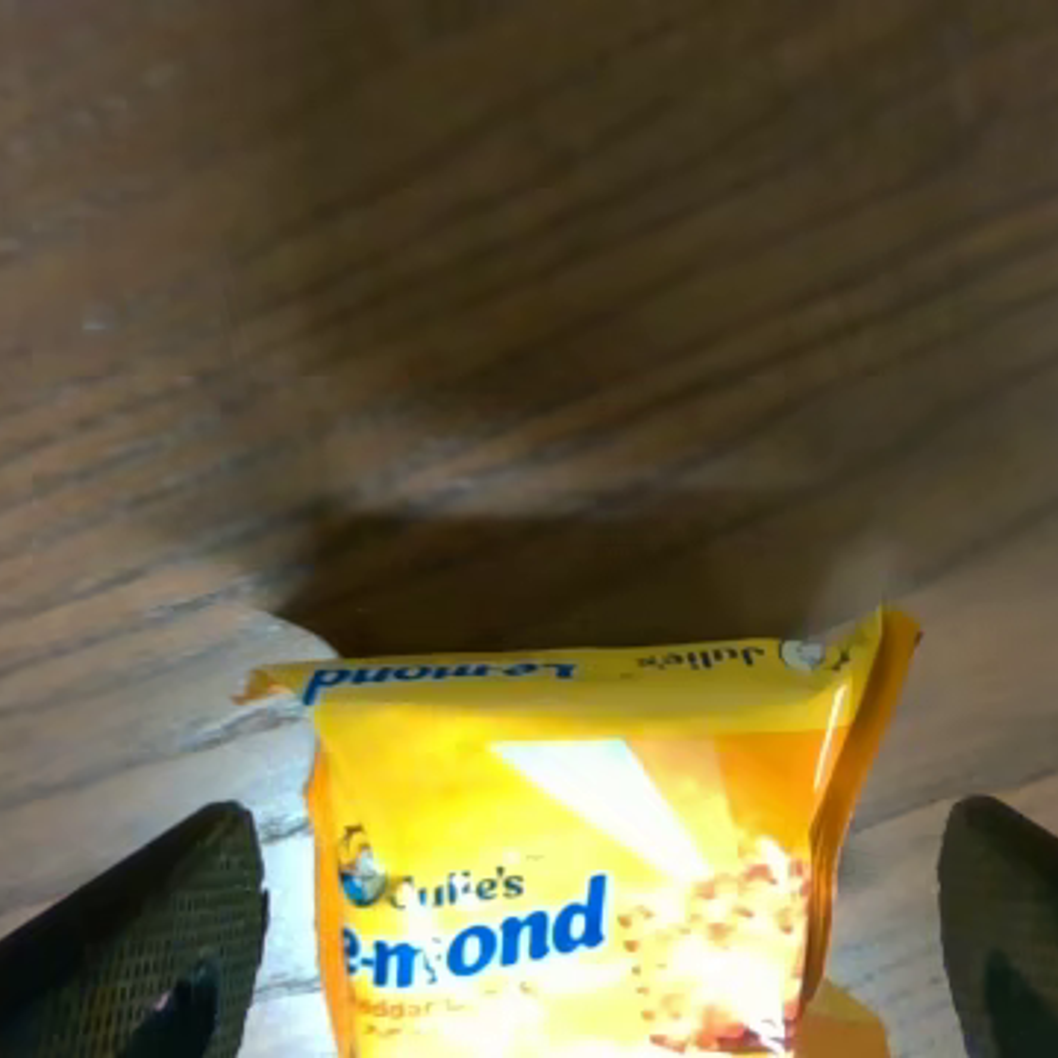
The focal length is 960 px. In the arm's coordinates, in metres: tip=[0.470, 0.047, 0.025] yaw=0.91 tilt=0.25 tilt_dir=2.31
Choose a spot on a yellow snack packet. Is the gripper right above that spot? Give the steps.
Yellow snack packet: at (583, 853)
Where the gripper would land: (583, 832)
Gap right in the image ≈ 0.000 m
Gap up in the image ≈ -0.002 m
Image right, in the arm's axes = (cos(yaw), sin(yaw)) = (cos(0.91), sin(0.91)) = (0.614, 0.790)
Image up, in the arm's axes = (-sin(yaw), cos(yaw)) = (-0.790, 0.614)
Move = gap right × image right + gap up × image up = 0.000 × (0.614, 0.790) + (-0.002) × (-0.790, 0.614) = (0.002, -0.001) m
Goal = tip + move = (0.470, 0.047) + (0.002, -0.001) = (0.472, 0.046) m
Length of the move = √(0.002² + (-0.001)²) = 0.002 m
Lined up (within 0.02 m)? 0.002 < 0.02, so yes
